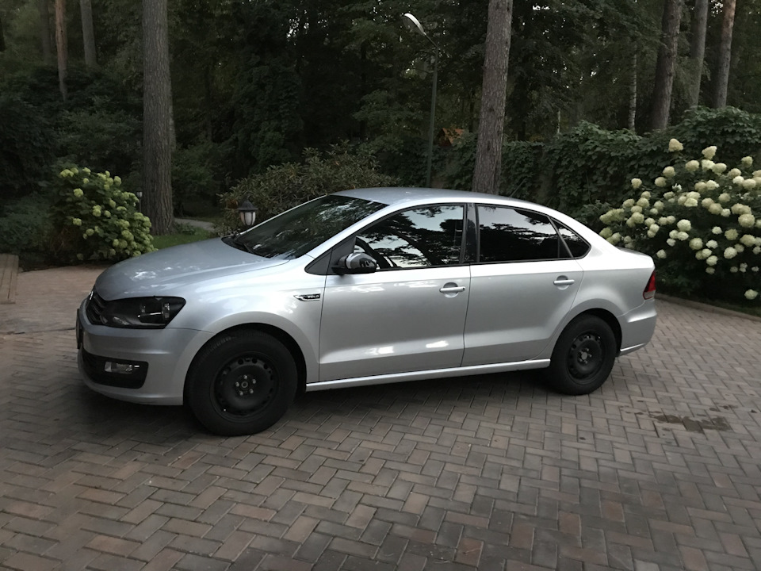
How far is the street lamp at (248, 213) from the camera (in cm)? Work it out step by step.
Opposite edges: (247, 198), (247, 228)
Actual size ≈ 36.4 cm
Size in pixels = 228 − 198 = 30 px
Focal length ≈ 640 px
Distance from the camera = focal length × actual size ÷ size in pixels = 640 × 36.4 ÷ 30 = 776.5 cm
